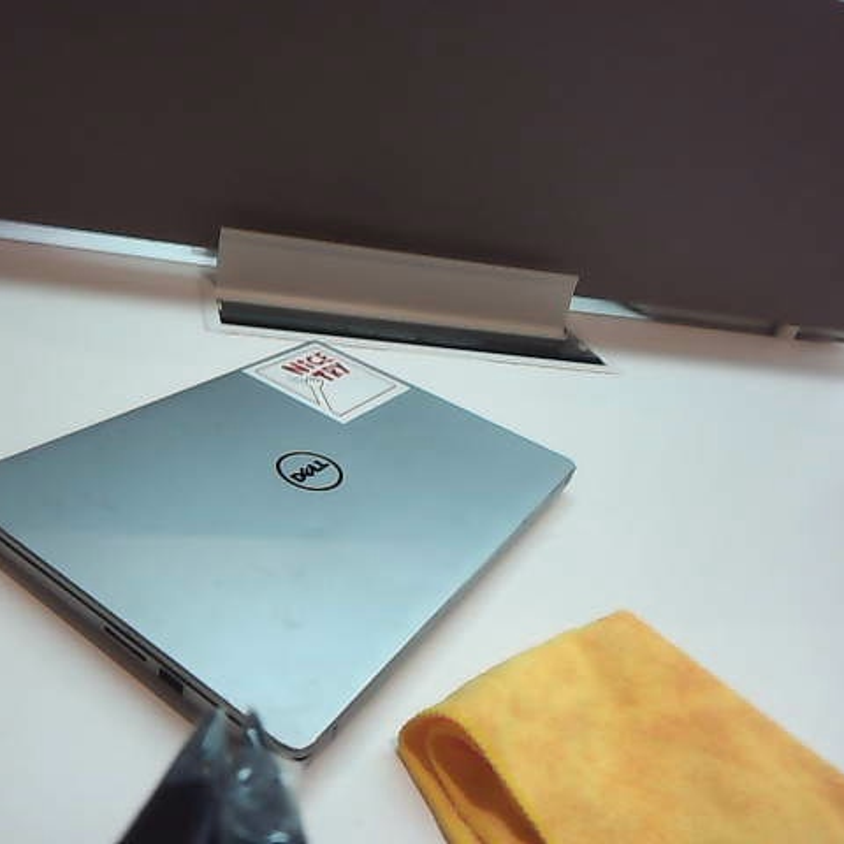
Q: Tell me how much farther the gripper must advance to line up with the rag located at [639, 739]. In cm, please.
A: 17.6 centimetres
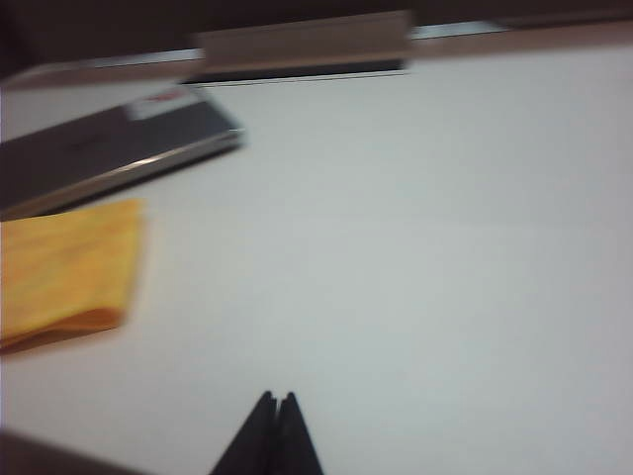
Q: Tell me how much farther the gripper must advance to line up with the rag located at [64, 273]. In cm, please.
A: 19.8 centimetres
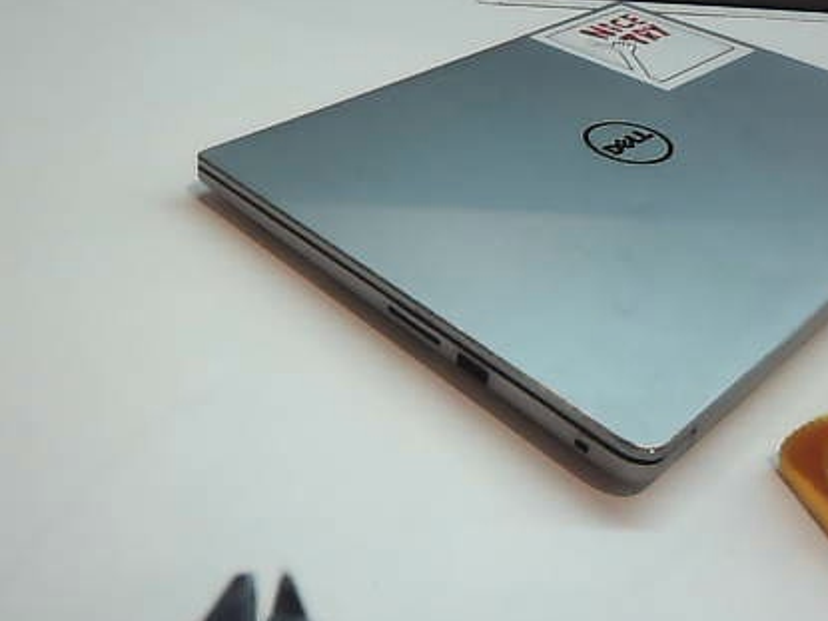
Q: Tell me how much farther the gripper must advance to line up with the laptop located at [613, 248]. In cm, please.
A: 23.6 centimetres
